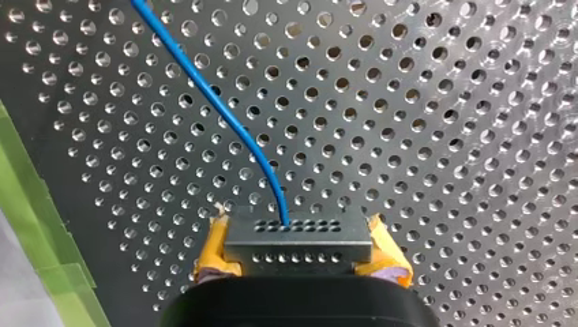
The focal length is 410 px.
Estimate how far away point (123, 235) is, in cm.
31.1
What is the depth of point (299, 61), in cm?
25.9
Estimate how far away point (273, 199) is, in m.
0.294
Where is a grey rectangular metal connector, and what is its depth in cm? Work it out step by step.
Position in the image: (318, 245)
Opposite edges: (225, 243), (371, 243)
Size in pixels = 371 - 225 = 146 px
Physical size ≈ 4.0 cm
Depth = focal length · physical size / size in pixels = 410 · 4.0 / 146 = 11.2 cm
